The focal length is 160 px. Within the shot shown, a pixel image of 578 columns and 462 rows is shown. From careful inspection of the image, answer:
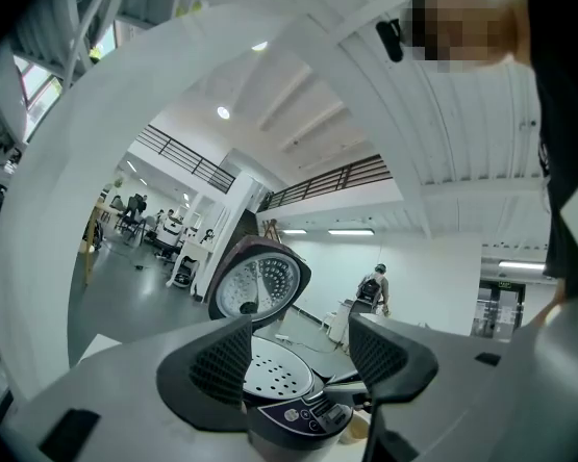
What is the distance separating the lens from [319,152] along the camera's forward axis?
6.551 m

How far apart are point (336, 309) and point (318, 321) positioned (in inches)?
23.63

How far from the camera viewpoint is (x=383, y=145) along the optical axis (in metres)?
1.346

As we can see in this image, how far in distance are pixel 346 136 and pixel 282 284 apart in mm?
6457

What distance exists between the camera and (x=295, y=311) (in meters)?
3.809

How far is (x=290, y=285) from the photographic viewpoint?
0.432 m

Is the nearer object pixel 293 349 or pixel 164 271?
pixel 293 349

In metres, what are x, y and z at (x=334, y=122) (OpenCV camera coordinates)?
(1.584, -3.963, 4.919)

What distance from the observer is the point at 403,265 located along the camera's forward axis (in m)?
2.519

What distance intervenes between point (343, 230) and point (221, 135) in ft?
20.826

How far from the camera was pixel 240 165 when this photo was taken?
23.393 ft

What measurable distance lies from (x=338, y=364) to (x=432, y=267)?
2.244 meters

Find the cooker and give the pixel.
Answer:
[287,415]

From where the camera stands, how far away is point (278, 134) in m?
6.653

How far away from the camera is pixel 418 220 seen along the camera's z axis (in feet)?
7.695

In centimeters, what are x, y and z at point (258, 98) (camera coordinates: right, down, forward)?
(-122.4, -509.4, 502.2)

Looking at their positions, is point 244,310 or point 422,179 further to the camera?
point 422,179

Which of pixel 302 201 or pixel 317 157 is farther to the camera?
pixel 317 157
